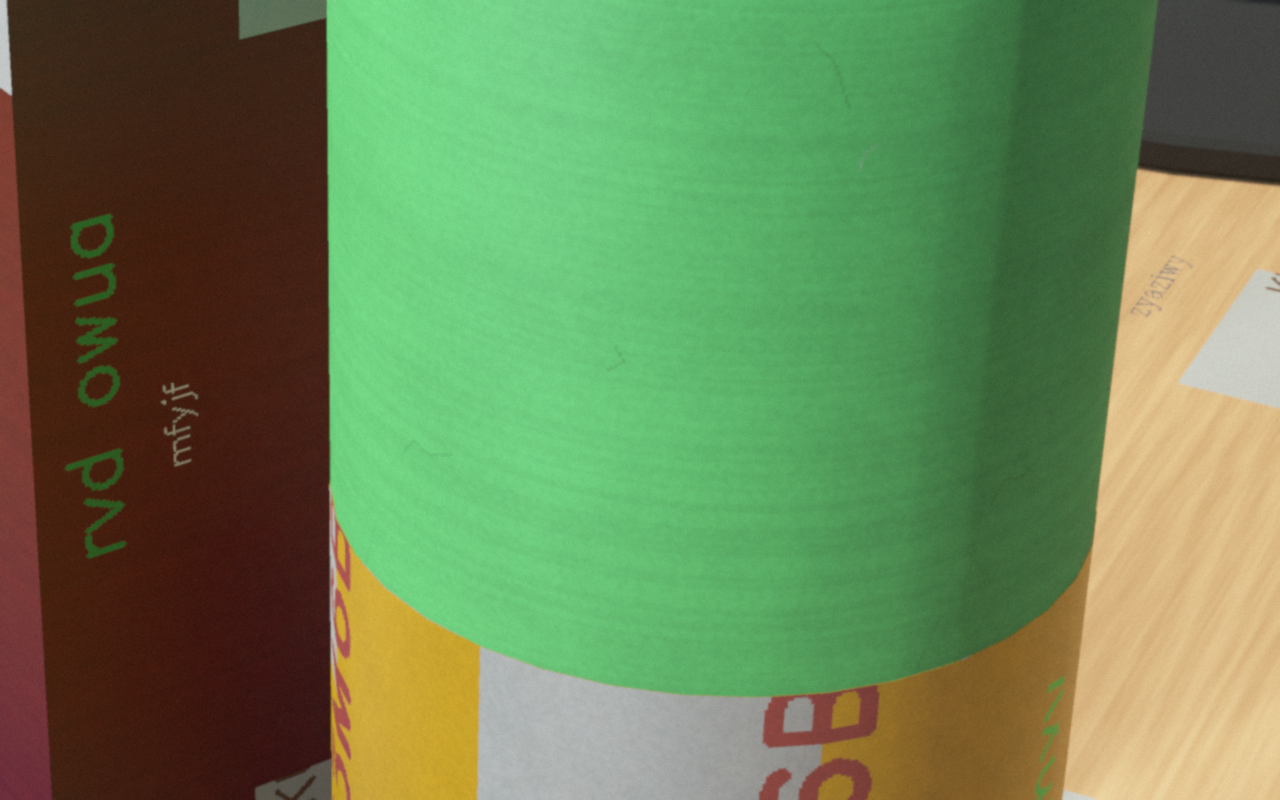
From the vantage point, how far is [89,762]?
46.3 cm

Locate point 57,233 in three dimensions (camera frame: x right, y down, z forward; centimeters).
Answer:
(-7.1, -2.0, 42.3)

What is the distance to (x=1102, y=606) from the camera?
667mm

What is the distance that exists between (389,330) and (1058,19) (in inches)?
3.04

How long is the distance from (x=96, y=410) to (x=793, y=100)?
0.467ft

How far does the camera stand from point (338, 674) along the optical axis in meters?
0.398

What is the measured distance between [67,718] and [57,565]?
0.024 meters

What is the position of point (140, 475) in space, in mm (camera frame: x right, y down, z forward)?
(-65, 10, 447)

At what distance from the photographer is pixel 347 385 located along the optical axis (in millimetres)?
375

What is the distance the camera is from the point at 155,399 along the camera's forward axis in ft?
1.455

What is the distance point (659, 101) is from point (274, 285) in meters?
0.130

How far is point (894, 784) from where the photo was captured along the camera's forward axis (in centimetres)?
37.2

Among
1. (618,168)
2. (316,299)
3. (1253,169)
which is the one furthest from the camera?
(1253,169)

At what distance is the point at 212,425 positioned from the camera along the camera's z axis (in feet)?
1.480

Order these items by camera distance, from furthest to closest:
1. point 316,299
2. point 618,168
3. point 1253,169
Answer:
1. point 1253,169
2. point 316,299
3. point 618,168

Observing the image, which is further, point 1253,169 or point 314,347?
point 1253,169

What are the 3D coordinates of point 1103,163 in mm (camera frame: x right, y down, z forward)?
(47, -24, 352)

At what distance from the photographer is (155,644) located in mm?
461

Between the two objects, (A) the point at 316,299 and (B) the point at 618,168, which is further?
(A) the point at 316,299

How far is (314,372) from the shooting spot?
45.8cm

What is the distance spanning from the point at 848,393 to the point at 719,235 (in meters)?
0.022

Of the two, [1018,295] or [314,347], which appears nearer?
[1018,295]

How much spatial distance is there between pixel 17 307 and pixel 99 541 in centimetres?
3.7
